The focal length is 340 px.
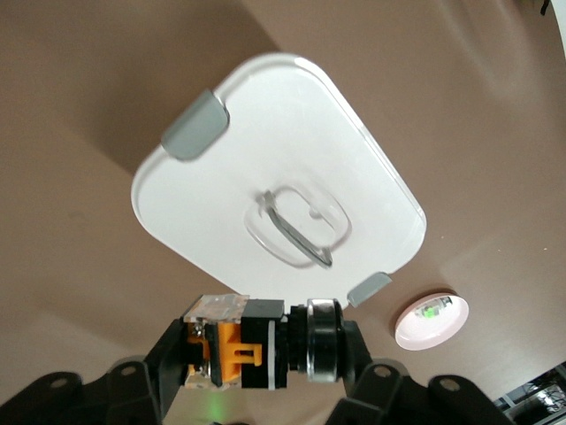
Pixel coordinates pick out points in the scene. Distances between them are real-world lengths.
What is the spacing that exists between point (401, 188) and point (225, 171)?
19.6cm

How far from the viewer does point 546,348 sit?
1.021 metres

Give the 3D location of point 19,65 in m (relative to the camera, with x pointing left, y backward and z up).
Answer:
(0.296, -0.378, 0.167)

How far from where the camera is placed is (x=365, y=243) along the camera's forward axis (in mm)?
420

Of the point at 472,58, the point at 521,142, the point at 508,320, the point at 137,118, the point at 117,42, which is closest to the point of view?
the point at 117,42

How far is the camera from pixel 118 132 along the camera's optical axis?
0.437m

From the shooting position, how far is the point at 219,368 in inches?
5.26

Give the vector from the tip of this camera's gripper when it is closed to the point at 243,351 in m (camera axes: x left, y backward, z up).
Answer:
(0.007, 0.028, 0.009)

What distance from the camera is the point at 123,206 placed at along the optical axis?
49.3 centimetres

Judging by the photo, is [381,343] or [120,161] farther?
[381,343]

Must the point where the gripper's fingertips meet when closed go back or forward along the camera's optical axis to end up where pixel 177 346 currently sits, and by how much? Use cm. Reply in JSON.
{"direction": "back", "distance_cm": 2.7}

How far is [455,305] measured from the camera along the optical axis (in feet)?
2.544

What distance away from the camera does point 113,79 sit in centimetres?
40.5

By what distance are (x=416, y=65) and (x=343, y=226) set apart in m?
0.260

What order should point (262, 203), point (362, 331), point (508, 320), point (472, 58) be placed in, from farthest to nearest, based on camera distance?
point (508, 320), point (362, 331), point (472, 58), point (262, 203)

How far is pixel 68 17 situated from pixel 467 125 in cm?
55.6

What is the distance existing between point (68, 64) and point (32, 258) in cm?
29.2

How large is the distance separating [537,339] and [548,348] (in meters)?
0.093

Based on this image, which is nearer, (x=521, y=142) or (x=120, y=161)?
(x=120, y=161)

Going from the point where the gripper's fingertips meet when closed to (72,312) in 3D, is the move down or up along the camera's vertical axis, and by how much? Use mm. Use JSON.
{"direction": "down", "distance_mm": 99}

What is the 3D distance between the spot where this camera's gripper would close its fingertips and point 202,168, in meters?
0.206

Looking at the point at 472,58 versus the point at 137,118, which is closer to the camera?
the point at 137,118

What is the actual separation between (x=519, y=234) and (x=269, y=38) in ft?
2.109

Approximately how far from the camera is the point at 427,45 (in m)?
0.462

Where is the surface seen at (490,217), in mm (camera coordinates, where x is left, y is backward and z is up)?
(-401, -667, -2)

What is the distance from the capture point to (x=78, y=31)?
0.373m

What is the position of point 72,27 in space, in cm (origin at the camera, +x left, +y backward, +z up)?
(23.3, -37.0, 20.6)
